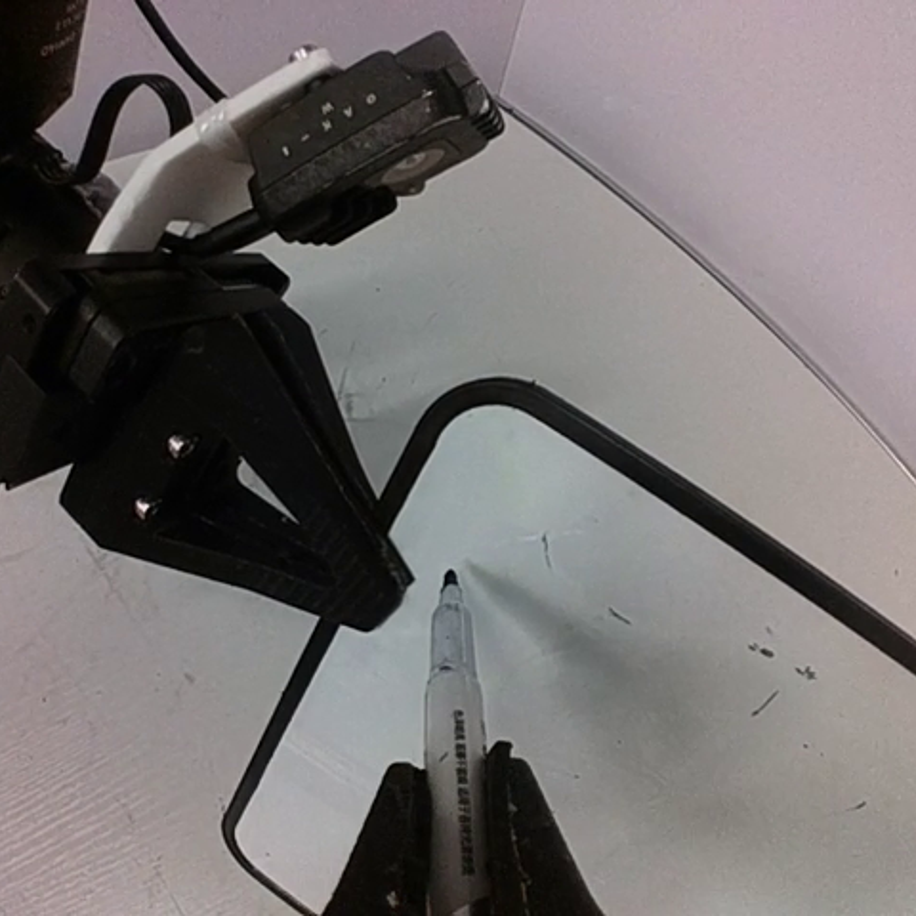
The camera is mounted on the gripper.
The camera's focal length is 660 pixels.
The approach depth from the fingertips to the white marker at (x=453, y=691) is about 0.6 inches.
